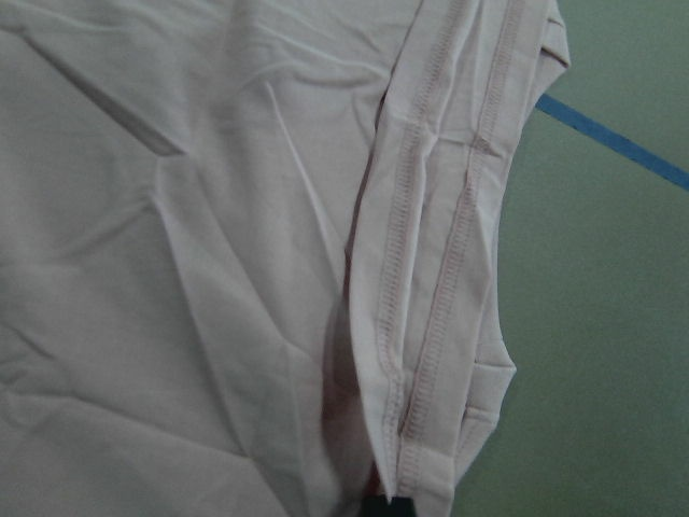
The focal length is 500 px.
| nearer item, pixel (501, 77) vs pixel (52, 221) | Pixel (52, 221) |
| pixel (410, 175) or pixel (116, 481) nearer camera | Pixel (116, 481) |
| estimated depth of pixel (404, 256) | 8 inches |
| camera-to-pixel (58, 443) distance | 6 inches |
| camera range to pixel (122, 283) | 7 inches |
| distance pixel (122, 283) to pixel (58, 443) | 2 inches |
